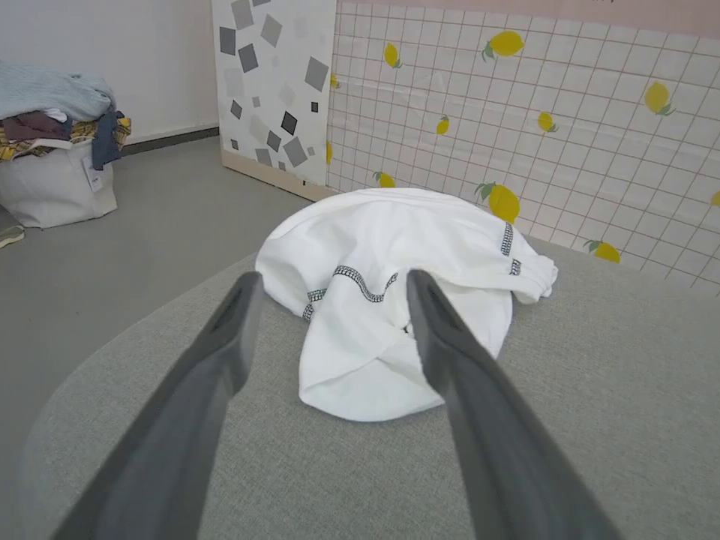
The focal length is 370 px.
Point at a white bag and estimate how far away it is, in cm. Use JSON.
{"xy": [49, 188], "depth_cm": 108.4}
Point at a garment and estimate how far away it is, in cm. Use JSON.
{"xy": [26, 126], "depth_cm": 96.7}
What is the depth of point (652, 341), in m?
0.300
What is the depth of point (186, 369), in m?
0.075
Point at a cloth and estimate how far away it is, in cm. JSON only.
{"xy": [16, 88], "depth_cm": 97.0}
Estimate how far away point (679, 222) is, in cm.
73.8
